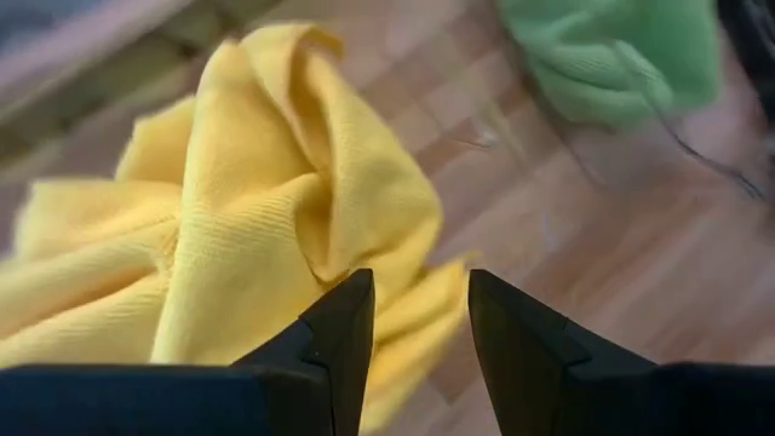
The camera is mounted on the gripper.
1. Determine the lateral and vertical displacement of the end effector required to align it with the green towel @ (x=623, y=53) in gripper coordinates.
right: 12.7cm and up: 7.0cm
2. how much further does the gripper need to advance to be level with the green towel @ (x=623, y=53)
about 15.4cm
